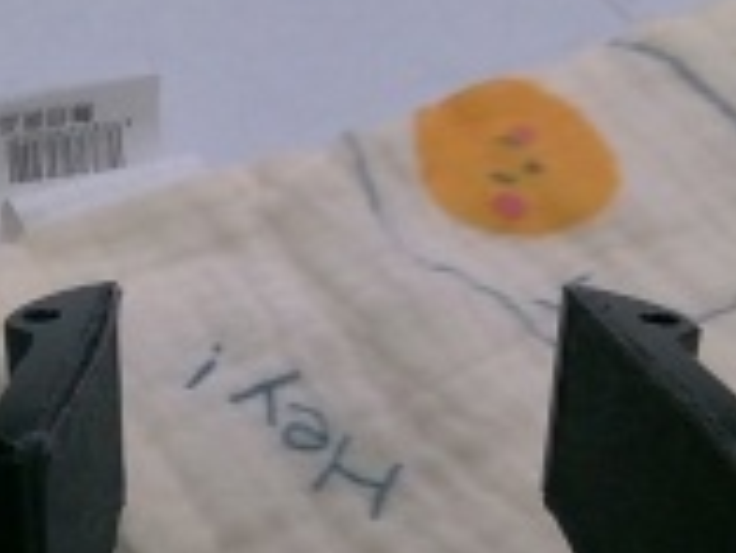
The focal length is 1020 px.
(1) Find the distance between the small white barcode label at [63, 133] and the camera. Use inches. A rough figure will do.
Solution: 7
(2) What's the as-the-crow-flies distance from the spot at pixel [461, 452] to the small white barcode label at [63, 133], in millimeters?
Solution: 84
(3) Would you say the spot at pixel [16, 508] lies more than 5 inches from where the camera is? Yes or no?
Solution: No
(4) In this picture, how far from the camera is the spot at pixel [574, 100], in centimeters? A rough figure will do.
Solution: 20
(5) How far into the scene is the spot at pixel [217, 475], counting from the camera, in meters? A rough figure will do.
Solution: 0.14
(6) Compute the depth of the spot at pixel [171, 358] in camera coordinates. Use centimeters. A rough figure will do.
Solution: 15
